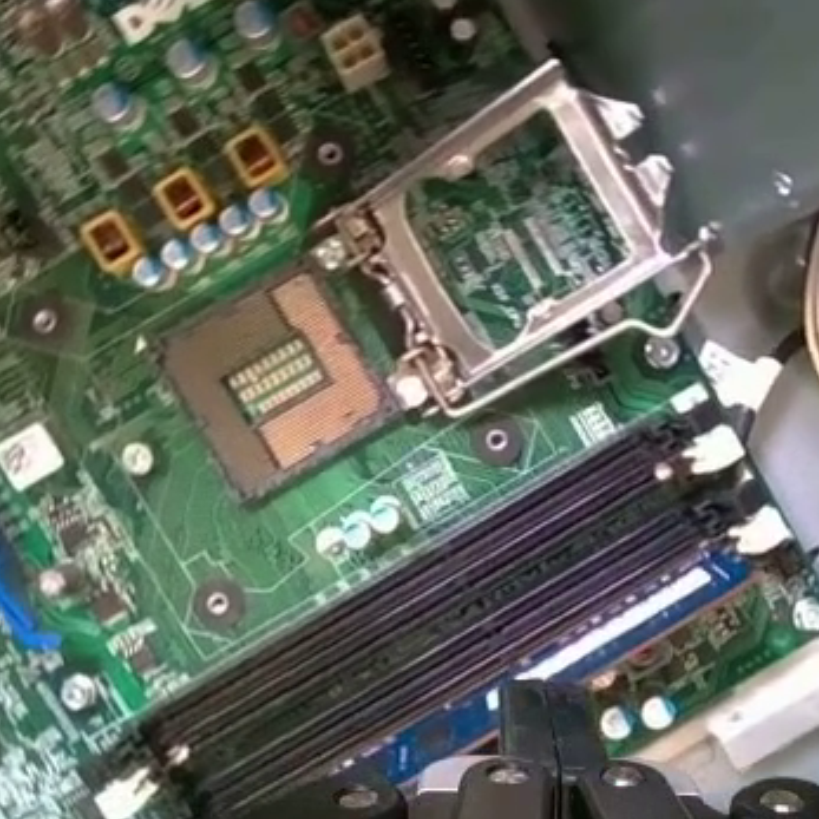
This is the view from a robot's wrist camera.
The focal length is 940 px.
To get the open processor socket centred in the shot as soon as possible, should the camera turn right or left? Return JSON. -> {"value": "left"}
Does a push to the left in the image carry the ram away from or toward the open processor socket? Return JSON. -> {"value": "toward"}
